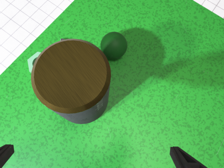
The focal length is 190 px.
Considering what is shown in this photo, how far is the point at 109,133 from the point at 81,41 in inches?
5.50

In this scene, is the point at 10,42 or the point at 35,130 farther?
the point at 10,42

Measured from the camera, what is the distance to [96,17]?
323mm

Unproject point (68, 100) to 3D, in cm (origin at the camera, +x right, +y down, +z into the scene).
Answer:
(-3.8, 1.5, 17.0)

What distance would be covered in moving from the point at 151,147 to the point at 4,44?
269 mm

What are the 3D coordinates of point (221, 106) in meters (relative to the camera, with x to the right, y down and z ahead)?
(0.163, 0.033, 0.288)

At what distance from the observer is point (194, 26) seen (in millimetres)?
326

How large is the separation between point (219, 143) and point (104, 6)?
276 millimetres

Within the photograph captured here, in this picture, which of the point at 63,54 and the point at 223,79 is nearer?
the point at 63,54

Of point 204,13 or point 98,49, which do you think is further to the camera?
point 204,13

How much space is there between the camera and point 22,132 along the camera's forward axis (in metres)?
0.27

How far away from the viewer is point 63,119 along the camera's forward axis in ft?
0.90

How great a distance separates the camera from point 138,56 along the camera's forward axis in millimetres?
306

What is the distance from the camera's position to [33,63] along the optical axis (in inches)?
11.07

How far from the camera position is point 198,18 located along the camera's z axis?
33.1cm

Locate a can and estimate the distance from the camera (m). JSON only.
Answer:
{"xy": [73, 80], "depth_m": 0.175}

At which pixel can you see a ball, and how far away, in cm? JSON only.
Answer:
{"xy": [113, 45], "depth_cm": 26.8}

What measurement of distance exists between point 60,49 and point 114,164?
16.8cm

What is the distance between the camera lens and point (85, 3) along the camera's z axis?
330 mm
